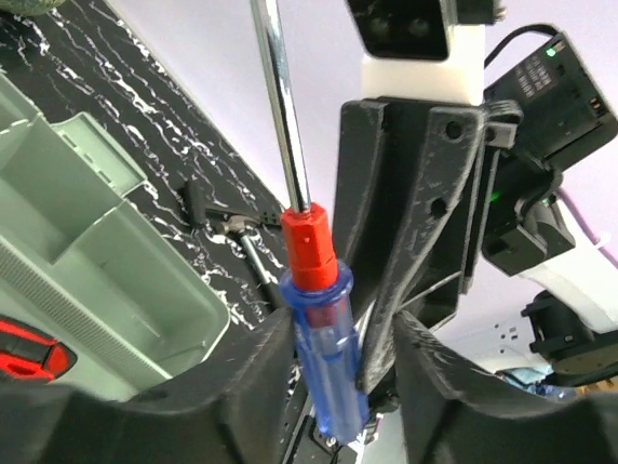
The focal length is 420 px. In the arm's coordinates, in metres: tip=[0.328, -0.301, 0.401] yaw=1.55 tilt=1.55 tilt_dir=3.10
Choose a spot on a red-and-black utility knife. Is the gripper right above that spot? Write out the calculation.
Red-and-black utility knife: at (32, 356)
Spot straight below the gripper: (341, 318)
Offset right in the picture ~ -0.044 m
Offset up in the picture ~ 0.045 m (as if seen from straight overhead; perspective puts the point's pixel below the landing spot)
Picture right, in the arm's axes = (cos(yaw), sin(yaw)) = (cos(1.55), sin(1.55)) = (0.021, 1.000)
Picture up, in the arm's axes = (-sin(yaw), cos(yaw)) = (-1.000, 0.021)
Move = offset right * picture right + offset up * picture up = -0.044 * (0.021, 1.000) + 0.045 * (-1.000, 0.021) = (-0.046, -0.043) m
Target = tip + move = (0.328, -0.301) + (-0.046, -0.043) = (0.282, -0.344) m
Distance to move = sqrt((-0.046)**2 + (-0.043)**2) = 0.063 m
Lined up (within 0.02 m)? 0.063 >= 0.02, so no
